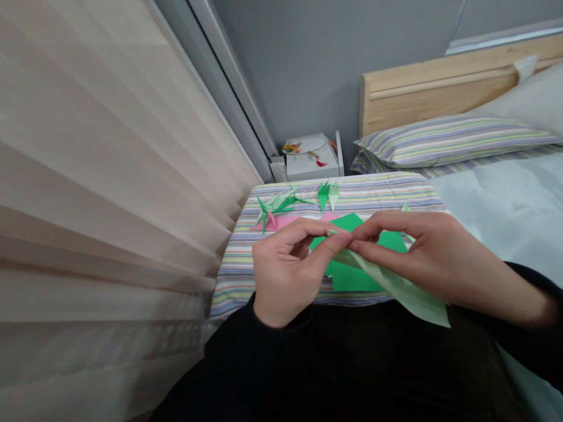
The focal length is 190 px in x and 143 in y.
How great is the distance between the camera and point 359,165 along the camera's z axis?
119.6cm

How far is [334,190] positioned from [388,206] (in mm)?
144

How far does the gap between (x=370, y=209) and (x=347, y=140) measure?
102.9 cm

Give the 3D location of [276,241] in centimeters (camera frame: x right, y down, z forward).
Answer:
(-0.4, 3.4, 15.8)

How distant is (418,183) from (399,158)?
0.312 metres

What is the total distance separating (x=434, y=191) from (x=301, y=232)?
1.449 ft

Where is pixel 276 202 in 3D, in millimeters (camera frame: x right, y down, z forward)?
(-10, -28, 486)

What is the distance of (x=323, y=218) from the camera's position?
1.434 feet

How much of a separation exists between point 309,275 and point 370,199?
0.384 m

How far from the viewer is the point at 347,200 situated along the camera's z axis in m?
0.473

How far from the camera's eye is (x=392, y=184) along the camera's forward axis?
1.525 feet

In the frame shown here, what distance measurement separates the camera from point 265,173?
0.957 metres

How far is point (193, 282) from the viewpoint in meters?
0.357

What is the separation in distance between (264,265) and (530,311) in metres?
0.177

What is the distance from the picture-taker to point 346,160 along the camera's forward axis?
142.8 centimetres

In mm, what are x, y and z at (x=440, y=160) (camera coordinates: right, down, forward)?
(657, -279, 689)

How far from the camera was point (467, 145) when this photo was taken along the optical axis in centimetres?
66.0

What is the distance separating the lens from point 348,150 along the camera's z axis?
1.321 meters
